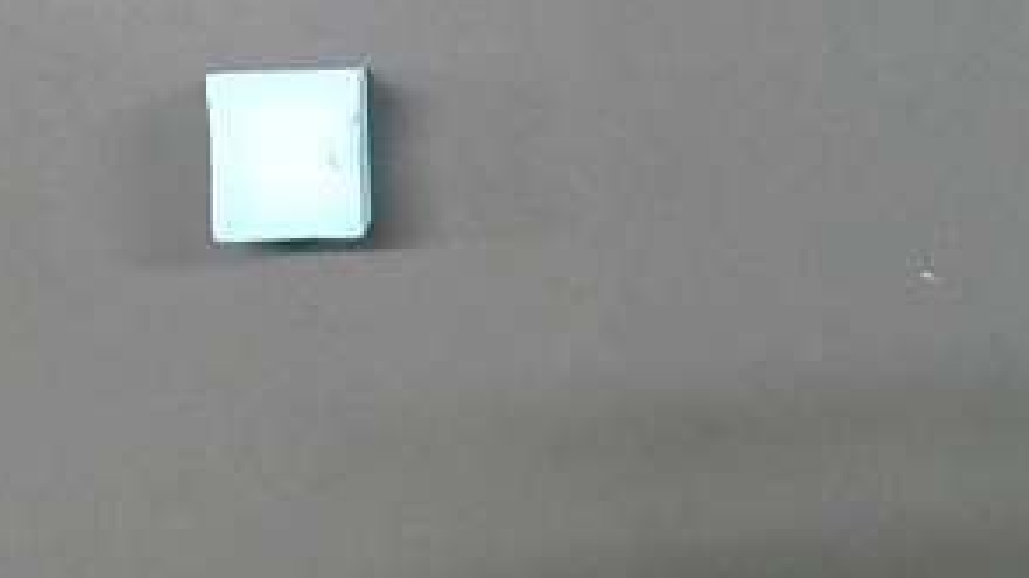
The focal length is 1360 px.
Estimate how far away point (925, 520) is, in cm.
60.5
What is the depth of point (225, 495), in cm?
60.3
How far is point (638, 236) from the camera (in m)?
0.576
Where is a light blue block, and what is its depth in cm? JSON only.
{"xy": [285, 124], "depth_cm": 51.7}
